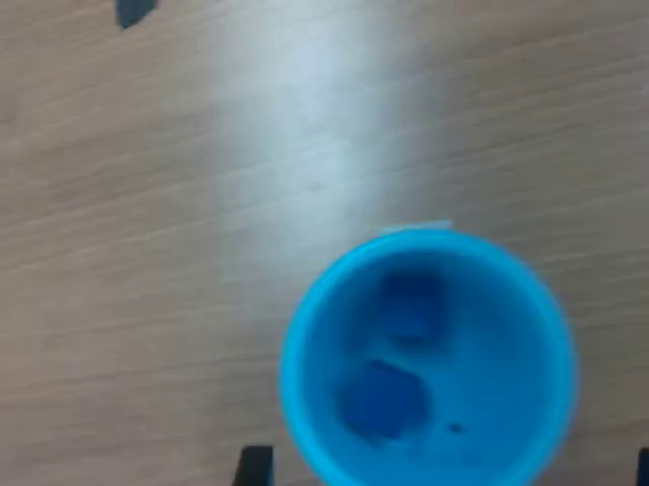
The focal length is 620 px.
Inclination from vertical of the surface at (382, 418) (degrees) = 78
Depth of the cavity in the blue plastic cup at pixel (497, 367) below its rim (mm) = 73
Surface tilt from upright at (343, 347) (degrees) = 20
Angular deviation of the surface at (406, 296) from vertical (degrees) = 72
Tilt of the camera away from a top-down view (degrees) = 12
